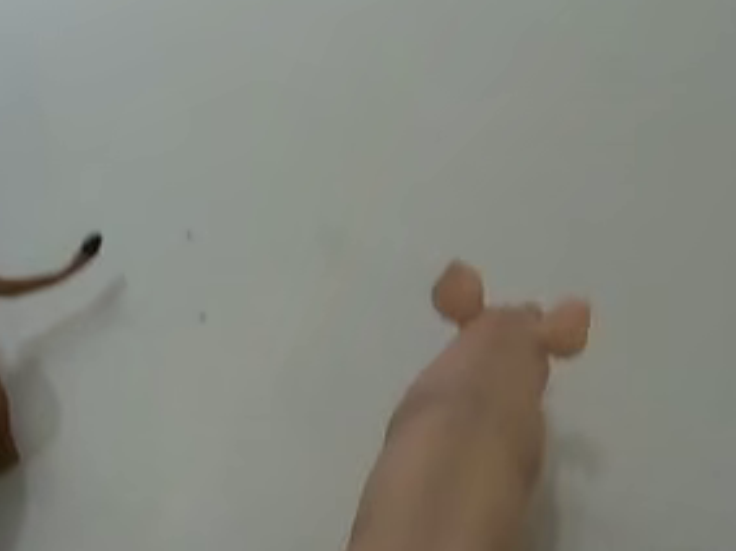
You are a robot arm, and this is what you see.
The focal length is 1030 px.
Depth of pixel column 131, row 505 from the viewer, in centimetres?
21.2 cm.
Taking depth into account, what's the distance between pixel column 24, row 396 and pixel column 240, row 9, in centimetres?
15.2 cm.
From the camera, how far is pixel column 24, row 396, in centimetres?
22.9 cm.
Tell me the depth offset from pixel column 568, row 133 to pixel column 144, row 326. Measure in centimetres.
-4.7 cm.
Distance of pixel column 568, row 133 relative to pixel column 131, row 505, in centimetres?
15.8 cm.
